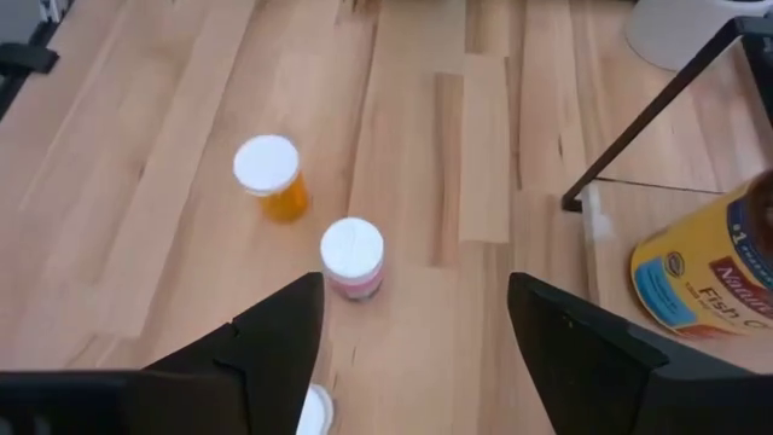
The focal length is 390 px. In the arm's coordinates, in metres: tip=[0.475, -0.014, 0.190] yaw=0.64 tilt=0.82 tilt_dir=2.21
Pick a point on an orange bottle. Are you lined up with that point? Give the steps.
Orange bottle: at (268, 174)
Going straight down, the gripper lands at: (397, 365)
Offset right in the picture ~ -0.090 m
Offset up in the picture ~ 0.115 m
Picture right, in the arm's axes = (cos(yaw), sin(yaw)) = (cos(0.64), sin(0.64)) = (0.802, 0.597)
Picture up, in the arm's axes = (-sin(yaw), cos(yaw)) = (-0.597, 0.802)
Move = offset right * picture right + offset up * picture up = -0.090 * (0.802, 0.597) + 0.115 * (-0.597, 0.802) = (-0.141, 0.039) m
New position = tip + move = (0.475, -0.014) + (-0.141, 0.039) = (0.334, 0.025) m
Length of the move = sqrt((-0.141)**2 + 0.039**2) = 0.146 m
Lined up (within 0.02 m)? 0.146 >= 0.02, so no
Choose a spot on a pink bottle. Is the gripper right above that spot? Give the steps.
Pink bottle: at (354, 255)
Going straight down, the gripper lands at: (397, 365)
Offset right in the picture ~ -0.029 m
Offset up in the picture ~ 0.054 m
Picture right, in the arm's axes = (cos(yaw), sin(yaw)) = (cos(0.64), sin(0.64)) = (0.802, 0.597)
Picture up, in the arm's axes = (-sin(yaw), cos(yaw)) = (-0.597, 0.802)
Move = offset right * picture right + offset up * picture up = -0.029 * (0.802, 0.597) + 0.054 * (-0.597, 0.802) = (-0.055, 0.026) m
New position = tip + move = (0.475, -0.014) + (-0.055, 0.026) = (0.420, 0.012) m
Length of the move = sqrt((-0.055)**2 + 0.026**2) = 0.061 m
Lined up (within 0.02 m)? 0.061 >= 0.02, so no
